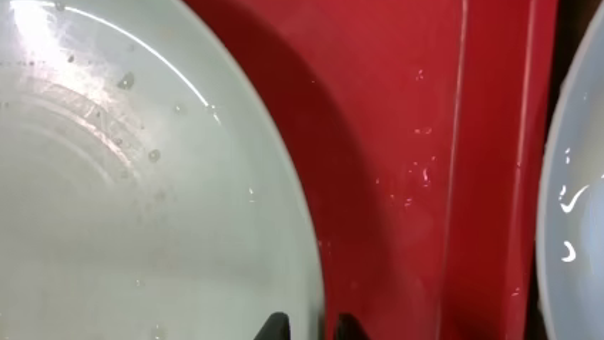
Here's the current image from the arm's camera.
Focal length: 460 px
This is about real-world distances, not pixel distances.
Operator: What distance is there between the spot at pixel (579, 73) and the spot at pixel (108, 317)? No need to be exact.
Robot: Just about 13 cm.
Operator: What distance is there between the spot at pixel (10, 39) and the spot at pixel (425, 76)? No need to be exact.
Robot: Just about 11 cm.
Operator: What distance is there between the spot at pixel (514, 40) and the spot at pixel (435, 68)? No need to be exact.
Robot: Just about 2 cm.
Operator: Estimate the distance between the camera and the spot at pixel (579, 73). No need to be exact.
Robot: Approximately 9 cm.
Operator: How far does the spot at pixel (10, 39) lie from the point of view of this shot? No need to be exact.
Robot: It's about 12 cm away.
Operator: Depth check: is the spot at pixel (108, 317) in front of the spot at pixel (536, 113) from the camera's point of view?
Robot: no
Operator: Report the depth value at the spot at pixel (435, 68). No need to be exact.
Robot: Close to 11 cm.
